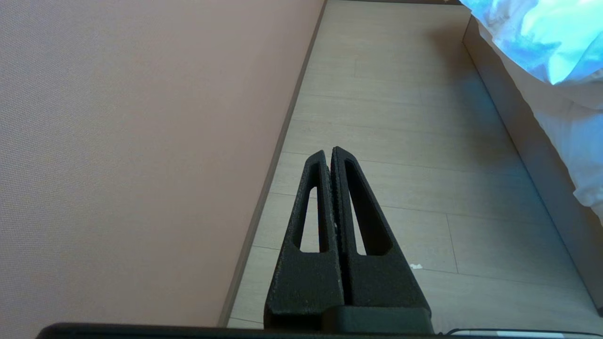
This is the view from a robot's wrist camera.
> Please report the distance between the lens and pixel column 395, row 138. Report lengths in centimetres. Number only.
115.1
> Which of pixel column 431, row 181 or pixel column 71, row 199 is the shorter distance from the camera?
pixel column 71, row 199
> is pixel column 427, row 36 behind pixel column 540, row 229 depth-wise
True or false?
True
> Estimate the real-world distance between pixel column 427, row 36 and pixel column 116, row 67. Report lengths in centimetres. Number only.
185.9
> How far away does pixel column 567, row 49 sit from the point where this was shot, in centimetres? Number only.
53.8
